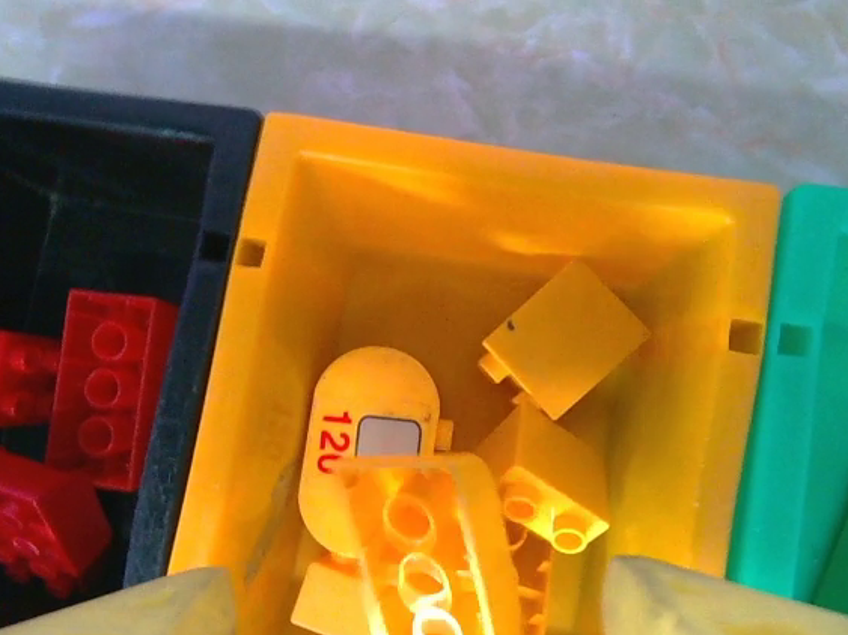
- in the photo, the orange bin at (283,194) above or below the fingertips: Above.
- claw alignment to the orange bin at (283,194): Left 3.1 centimetres, up 5.0 centimetres.
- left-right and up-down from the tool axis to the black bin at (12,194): Left 14.3 centimetres, up 3.9 centimetres.
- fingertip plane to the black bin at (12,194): 14.3 centimetres.
